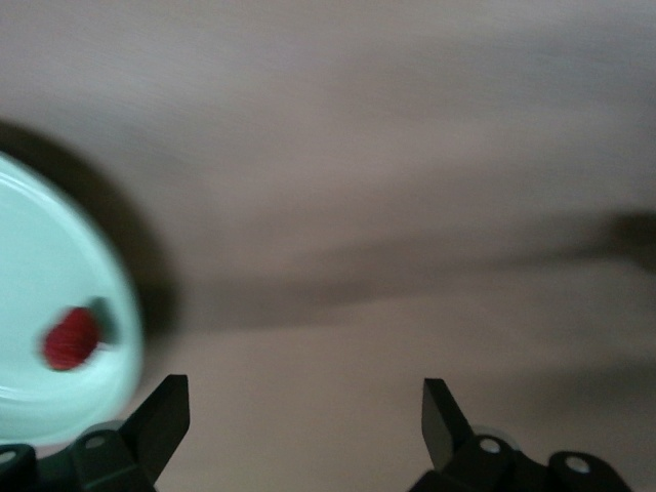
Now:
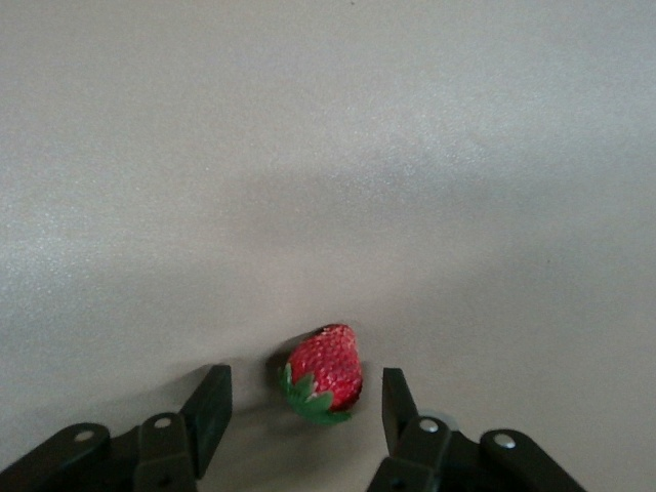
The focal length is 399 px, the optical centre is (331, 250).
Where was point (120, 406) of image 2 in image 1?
[579, 200]
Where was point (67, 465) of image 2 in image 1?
on the gripper
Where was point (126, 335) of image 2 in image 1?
[605, 148]
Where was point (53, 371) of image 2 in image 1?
[548, 165]
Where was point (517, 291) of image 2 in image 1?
out of view
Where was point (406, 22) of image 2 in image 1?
out of view
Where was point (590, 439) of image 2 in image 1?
out of view
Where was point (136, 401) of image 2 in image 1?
[591, 198]
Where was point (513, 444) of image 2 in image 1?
on the gripper
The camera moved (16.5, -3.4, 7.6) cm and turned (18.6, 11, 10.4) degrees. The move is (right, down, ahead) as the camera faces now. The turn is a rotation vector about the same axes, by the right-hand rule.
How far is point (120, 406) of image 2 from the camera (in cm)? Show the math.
In image 1: (579, 200)
Lens distortion: small
With the camera's turn undone = (579, 200) rotated by (-18.6, -11, -10.4) degrees = (482, 295)
Parallax in x = 482 - 120 = 362 px
Pixels from centre = 482 - 331 = 151 px
Depth = (focal length · move right - pixels from centre · move ahead) / parallax = (399 · 16.5 - 151 · 7.6) / 362 = (6583.5 - 1147.6) / 362 = 5435.9 / 362 = 15.0 cm
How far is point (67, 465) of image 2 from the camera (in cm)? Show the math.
In image 1: it moves with the camera, so can't triangulate
Depth by eye ≈ 9.3 cm
